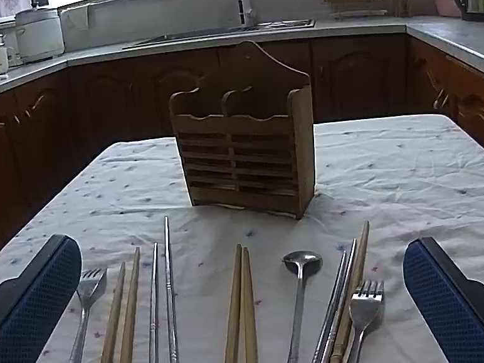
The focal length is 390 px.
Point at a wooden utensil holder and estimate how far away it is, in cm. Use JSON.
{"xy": [247, 148], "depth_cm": 37.7}
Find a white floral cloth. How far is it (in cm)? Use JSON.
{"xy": [421, 198], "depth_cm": 36.7}
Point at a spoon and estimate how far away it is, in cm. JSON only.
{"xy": [296, 323], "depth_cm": 24.5}
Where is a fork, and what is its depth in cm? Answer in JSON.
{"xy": [79, 342], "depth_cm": 24.0}
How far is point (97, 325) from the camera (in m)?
0.260
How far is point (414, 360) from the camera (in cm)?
19.1
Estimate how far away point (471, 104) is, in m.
0.662
